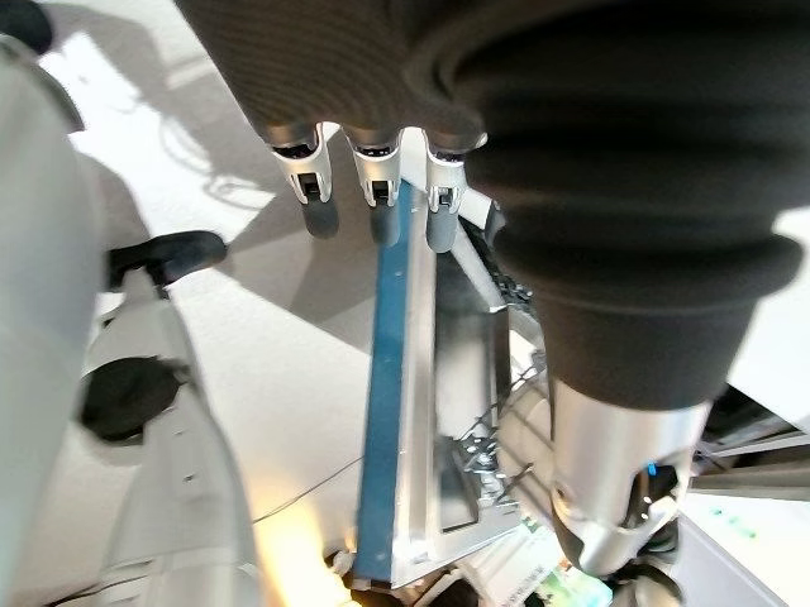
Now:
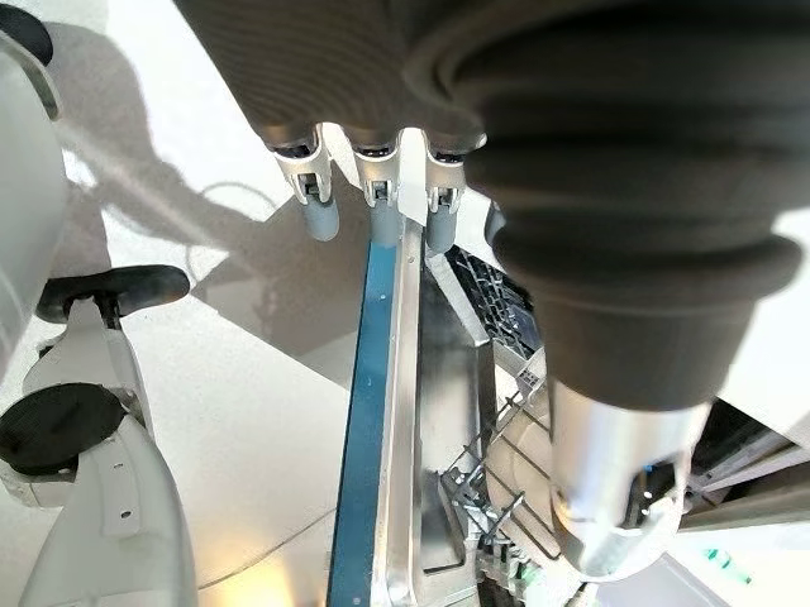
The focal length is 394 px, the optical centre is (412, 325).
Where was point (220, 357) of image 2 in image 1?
[245, 325]
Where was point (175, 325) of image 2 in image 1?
[201, 296]
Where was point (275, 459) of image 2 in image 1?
[302, 416]
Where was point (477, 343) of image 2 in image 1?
[493, 309]
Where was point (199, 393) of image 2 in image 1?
[228, 359]
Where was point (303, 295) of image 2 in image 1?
[321, 264]
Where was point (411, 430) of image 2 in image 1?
[428, 403]
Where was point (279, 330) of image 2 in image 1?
[299, 298]
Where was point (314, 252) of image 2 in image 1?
hidden
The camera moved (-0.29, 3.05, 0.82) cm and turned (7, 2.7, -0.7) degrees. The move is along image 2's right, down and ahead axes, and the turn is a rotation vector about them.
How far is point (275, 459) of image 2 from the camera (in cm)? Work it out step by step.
In image 1: (302, 416)
Lens distortion: small
Corrected for the turn = (302, 416) rotated by (-7, -2.7, 0.7) degrees = (276, 469)
Parallax in y = 469 - 459 = 10 px
Pixels from centre = 469 - 325 = 144 px
Depth = (focal length * move down - pixels from centre * move ahead) / parallax = (394 * 3.05 - 144 * 0.82) / 10 = (1201.7 - 118.08) / 10 = 1083.62 / 10 = 108.4 cm
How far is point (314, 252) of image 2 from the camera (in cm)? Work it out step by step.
In image 1: hidden, so can't triangulate
Depth by eye ~ 72.8 cm
